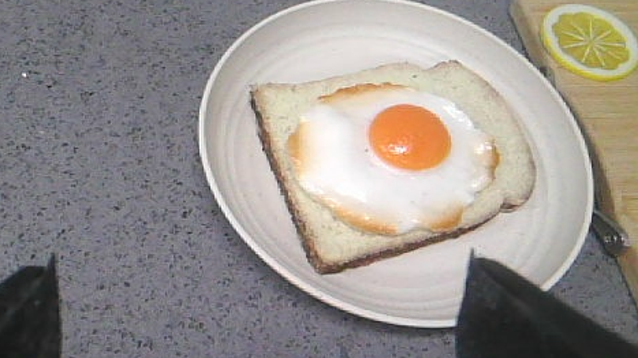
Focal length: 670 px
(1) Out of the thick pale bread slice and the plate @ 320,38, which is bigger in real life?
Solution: the plate
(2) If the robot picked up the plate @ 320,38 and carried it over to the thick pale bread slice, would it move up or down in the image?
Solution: down
